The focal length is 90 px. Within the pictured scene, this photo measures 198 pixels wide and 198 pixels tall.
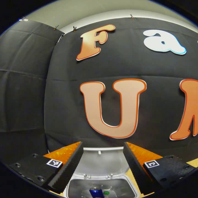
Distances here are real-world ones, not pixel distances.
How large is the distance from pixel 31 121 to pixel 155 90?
76.5cm

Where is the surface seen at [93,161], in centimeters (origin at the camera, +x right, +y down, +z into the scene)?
(-1.9, 19.1, 18.1)

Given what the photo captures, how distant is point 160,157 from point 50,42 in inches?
39.59

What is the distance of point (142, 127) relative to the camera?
13.50 inches

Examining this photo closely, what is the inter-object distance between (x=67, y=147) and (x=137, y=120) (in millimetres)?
326

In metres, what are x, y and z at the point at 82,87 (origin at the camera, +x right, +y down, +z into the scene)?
(-0.090, -0.071, 0.482)

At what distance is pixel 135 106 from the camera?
1.153ft

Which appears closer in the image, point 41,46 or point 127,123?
point 127,123

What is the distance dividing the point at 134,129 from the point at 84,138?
0.313 metres

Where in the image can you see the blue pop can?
[95, 192]

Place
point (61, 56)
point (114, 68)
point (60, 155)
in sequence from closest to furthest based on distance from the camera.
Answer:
1. point (60, 155)
2. point (114, 68)
3. point (61, 56)

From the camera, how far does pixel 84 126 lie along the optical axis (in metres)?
0.492

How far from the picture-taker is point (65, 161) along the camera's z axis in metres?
0.070

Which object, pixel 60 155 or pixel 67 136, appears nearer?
pixel 60 155

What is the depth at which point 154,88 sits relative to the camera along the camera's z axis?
12.67 inches

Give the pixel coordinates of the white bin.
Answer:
(76, 189)

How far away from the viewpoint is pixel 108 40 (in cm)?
44.0

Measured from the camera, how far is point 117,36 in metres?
0.413

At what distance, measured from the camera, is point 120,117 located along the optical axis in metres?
0.400
